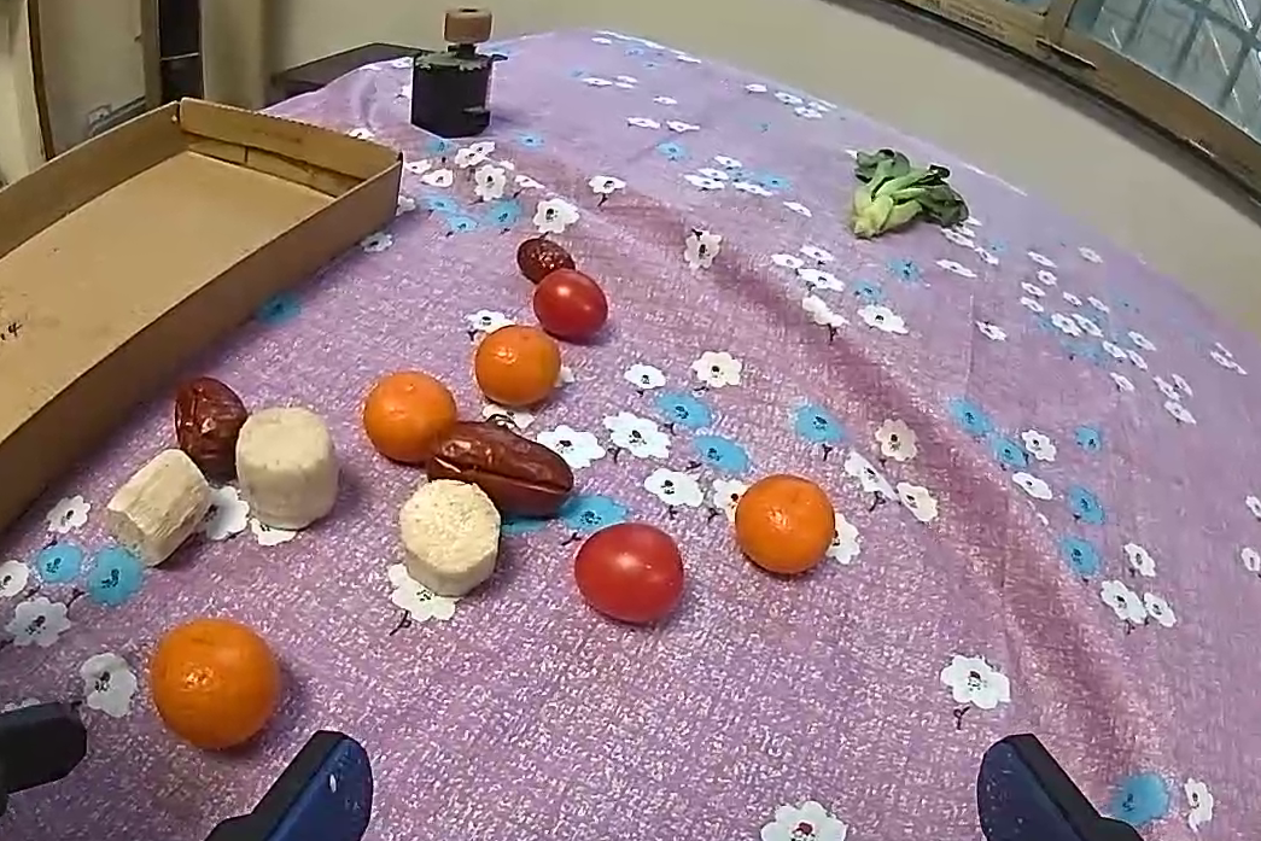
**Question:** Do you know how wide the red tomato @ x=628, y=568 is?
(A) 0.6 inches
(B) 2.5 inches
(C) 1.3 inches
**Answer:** (C) 1.3 inches

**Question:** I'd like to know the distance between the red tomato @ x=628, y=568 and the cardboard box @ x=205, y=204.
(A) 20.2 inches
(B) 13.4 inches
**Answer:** (B) 13.4 inches

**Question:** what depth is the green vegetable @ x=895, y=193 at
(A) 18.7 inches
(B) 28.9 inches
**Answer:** (A) 18.7 inches

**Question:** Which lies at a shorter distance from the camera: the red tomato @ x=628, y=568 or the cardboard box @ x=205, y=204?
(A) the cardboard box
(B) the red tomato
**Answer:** (B) the red tomato

